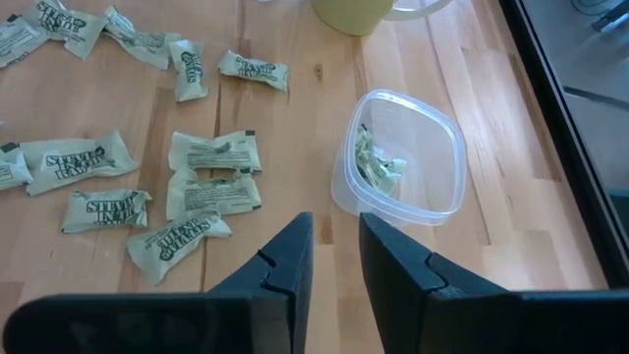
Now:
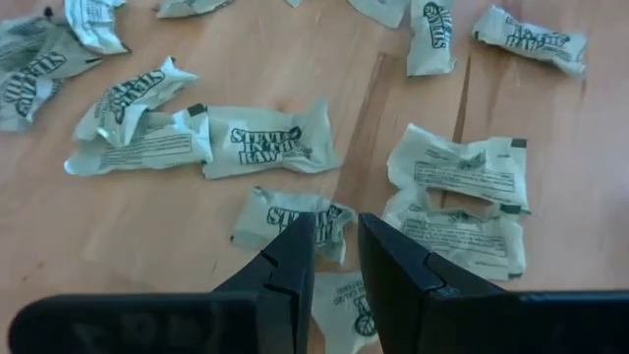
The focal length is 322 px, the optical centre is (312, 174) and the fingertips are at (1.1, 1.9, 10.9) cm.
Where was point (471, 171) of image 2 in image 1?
[222, 154]
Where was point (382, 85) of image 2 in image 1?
[162, 109]
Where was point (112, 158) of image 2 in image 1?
out of view
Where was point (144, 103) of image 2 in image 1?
out of view
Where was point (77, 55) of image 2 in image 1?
out of view
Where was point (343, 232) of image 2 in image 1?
[145, 206]
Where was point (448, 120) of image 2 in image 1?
[209, 126]
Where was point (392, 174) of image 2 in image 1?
[172, 164]
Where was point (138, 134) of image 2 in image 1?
out of view
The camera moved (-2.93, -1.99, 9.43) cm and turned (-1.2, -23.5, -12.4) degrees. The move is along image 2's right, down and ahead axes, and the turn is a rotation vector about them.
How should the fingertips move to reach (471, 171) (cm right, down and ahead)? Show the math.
Match in image 1: (222, 154)
Lens distortion: small
Corrected for the turn = (222, 154) rotated by (1.2, 23.5, 12.4) degrees = (363, 144)
Parallax in x = 363 − 471 = -108 px
Pixels from centre = 363 − 312 = 51 px
Depth = (focal length × move right − pixels from centre × move ahead) / parallax = (322 × (-2.93) − 51 × 9.43) / (-108) = (-943.46 − 480.93) / (-108) = -1424.39 / (-108) = 13.2 cm
Right of the camera = (x − centre x) × depth / focal length = (471 − 312) × 13.2 / 322 = 6.5 cm
Down from the camera = (y − centre y) × depth / focal length = (171 − 174) × 13.2 / 322 = -0.1 cm
Offset = (right, down, depth) − fingertips = (6.5, -0.1, 13.2) − (1.1, 1.9, 10.9) = (5.4, -2.0, 2.3) cm
Would closing now pinch that exact spot? no
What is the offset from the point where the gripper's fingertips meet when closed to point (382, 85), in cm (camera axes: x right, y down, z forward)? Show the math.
Match in image 1: (162, 109)
Lens distortion: small
Corrected for the turn = (162, 109) rotated by (1.2, 23.5, 12.4) degrees = (319, 93)
Parallax in x = 319 − 382 = -63 px
Pixels from centre = 319 − 312 = 7 px
Depth = (focal length × move right − pixels from centre × move ahead) / parallax = (322 × (-2.93) − 7 × 9.43) / (-63) = (-943.46 − 66.01) / (-63) = -1009.47 / (-63) = 16.0 cm
Right of the camera = (x − centre x) × depth / focal length = (382 − 312) × 16.0 / 322 = 3.5 cm
Down from the camera = (y − centre y) × depth / focal length = (85 − 174) × 16.0 / 322 = -4.4 cm
Offset = (right, down, depth) − fingertips = (3.5, -4.4, 16.0) − (1.1, 1.9, 10.9) = (2.4, -6.3, 5.1) cm
Would closing now pinch that exact spot? no
